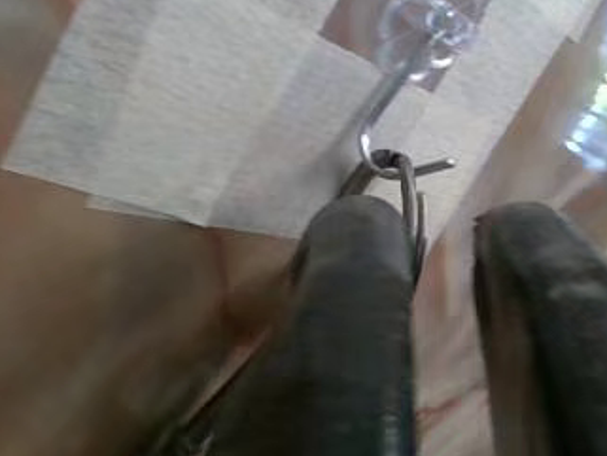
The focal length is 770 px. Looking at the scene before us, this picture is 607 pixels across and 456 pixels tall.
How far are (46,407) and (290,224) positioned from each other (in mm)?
46

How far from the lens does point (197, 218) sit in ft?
0.370

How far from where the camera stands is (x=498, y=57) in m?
0.135

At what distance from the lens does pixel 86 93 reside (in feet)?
0.291

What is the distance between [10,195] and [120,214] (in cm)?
1.5

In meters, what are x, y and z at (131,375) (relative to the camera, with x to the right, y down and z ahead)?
(-0.027, 0.023, 0.125)

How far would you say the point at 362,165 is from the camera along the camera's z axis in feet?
0.421

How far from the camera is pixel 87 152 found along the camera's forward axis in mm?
94

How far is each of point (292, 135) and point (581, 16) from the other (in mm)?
70

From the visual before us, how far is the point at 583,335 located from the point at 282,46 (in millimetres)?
57

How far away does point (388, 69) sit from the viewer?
0.387 feet

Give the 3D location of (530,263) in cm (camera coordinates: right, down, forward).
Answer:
(2.5, 0.4, 8.1)

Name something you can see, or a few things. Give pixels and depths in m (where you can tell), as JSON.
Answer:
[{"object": "keys", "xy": [399, 180], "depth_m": 0.129}, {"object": "clear hook", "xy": [418, 27]}]

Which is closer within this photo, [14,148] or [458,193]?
[14,148]

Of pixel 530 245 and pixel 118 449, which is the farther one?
pixel 118 449

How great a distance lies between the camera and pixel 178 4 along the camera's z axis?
3.50 inches

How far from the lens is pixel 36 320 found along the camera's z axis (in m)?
0.106

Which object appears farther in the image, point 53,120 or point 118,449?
point 118,449
